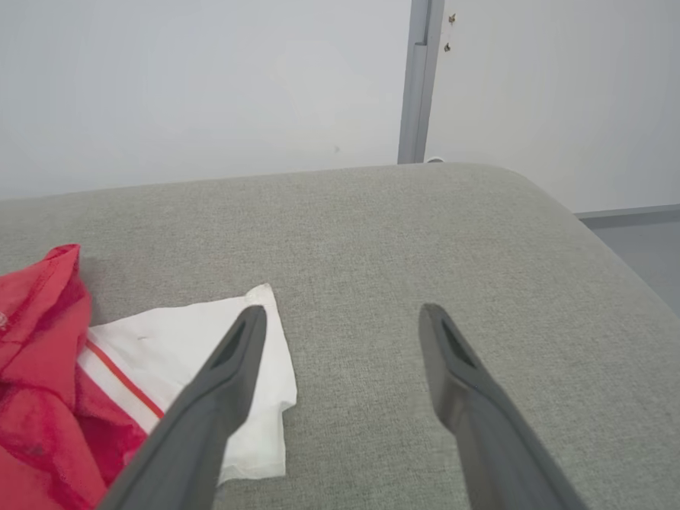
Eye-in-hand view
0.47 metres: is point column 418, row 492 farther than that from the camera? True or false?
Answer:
false
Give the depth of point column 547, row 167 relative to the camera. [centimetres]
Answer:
80.1 centimetres
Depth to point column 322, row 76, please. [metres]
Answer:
0.542 metres
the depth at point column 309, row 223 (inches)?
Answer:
14.2 inches
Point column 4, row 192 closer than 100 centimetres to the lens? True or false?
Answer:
true
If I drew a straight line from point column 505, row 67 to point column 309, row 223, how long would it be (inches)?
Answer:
20.0 inches
